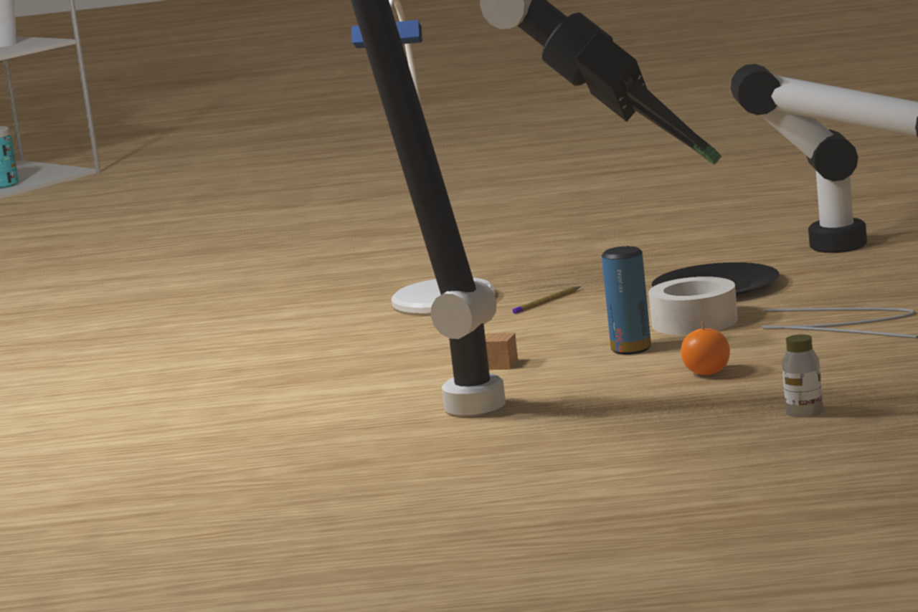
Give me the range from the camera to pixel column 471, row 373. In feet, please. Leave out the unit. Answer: 9.4
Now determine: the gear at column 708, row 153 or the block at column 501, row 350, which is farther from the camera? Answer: block
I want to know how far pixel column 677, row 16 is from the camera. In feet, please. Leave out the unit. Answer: 19.3
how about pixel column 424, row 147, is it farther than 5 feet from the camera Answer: yes
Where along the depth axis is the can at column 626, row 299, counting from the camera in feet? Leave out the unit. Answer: 9.9
